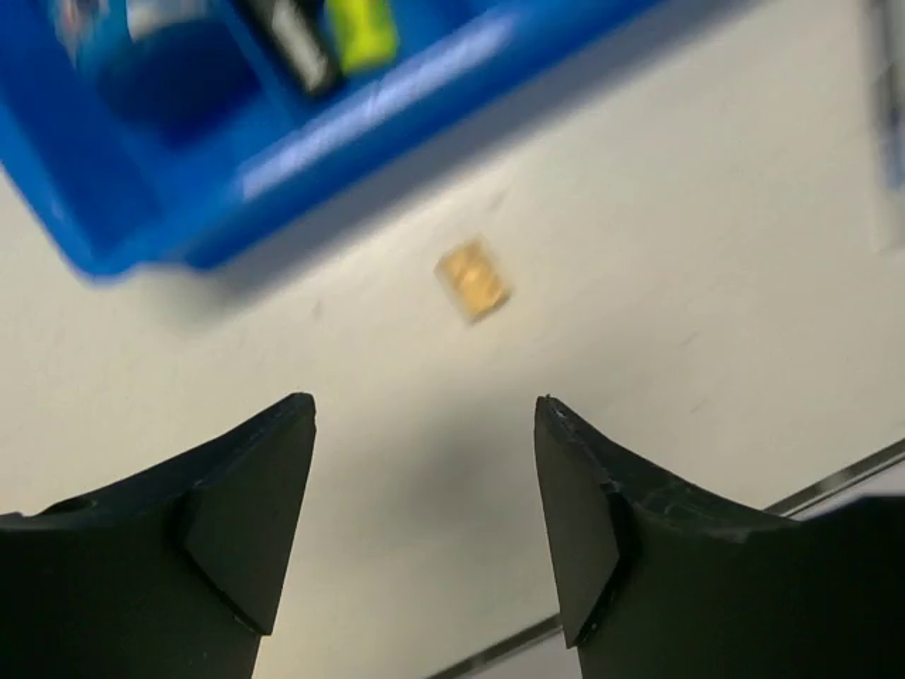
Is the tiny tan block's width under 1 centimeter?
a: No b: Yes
a

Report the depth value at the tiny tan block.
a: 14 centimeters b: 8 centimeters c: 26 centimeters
c

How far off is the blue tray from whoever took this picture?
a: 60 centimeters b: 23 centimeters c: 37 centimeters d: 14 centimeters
b

